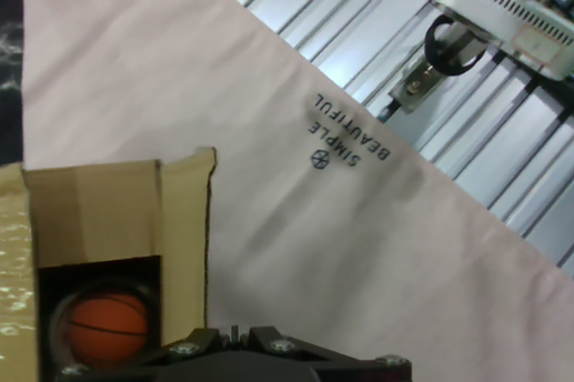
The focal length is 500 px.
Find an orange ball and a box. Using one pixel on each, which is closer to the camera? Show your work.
Orange ball: at (108, 317), depth ≈ 36.0 cm
Box: at (66, 225), depth ≈ 29.2 cm
Comparison: 29.2 < 36.0
Closer: box
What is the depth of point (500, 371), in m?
0.42
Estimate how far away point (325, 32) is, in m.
0.46
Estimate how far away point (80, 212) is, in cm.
29.3
